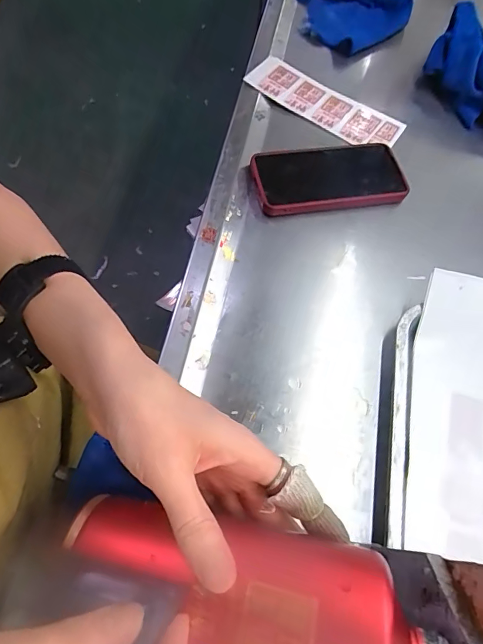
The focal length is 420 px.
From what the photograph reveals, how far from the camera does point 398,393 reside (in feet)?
1.21

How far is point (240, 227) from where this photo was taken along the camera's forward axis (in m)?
0.46

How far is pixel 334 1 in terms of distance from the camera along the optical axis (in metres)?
0.68

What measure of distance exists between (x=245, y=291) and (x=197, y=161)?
138.2cm

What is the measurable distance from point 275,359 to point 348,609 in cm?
21.7

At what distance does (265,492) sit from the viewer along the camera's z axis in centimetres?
23.3

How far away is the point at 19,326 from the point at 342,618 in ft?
0.84

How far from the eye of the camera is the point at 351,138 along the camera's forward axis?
0.54 metres

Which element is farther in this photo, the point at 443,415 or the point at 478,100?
the point at 478,100

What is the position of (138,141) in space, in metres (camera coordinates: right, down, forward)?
(-0.403, -0.697, 1.637)

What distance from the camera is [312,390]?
0.38 metres

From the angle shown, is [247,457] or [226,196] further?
[226,196]

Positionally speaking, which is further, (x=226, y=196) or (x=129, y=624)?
(x=226, y=196)

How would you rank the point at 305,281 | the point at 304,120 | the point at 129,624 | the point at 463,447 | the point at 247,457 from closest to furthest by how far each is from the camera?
1. the point at 129,624
2. the point at 247,457
3. the point at 463,447
4. the point at 305,281
5. the point at 304,120

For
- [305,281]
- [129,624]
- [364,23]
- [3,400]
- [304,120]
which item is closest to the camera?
[129,624]

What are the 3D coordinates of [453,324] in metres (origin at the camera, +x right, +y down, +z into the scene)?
(0.195, 0.004, 0.402)

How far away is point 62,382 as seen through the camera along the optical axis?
0.44m

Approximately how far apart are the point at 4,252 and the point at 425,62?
0.59m

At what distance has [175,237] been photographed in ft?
4.42

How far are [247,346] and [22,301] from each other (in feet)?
0.64

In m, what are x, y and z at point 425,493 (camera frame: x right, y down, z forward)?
(0.152, 0.144, 0.352)

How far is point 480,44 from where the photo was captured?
1.852 feet

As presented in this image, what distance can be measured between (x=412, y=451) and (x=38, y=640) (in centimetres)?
31.4
